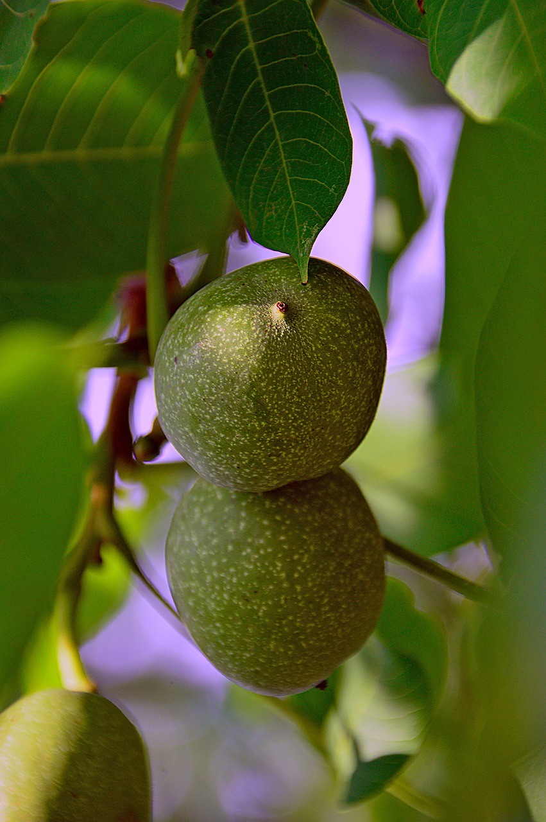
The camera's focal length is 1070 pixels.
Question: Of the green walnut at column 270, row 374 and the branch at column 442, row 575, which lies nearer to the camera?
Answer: green walnut

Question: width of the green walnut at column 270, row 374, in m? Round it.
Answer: 0.04

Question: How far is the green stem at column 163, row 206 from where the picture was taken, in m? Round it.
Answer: 0.22

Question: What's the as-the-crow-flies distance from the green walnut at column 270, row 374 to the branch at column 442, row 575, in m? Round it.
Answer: 0.07

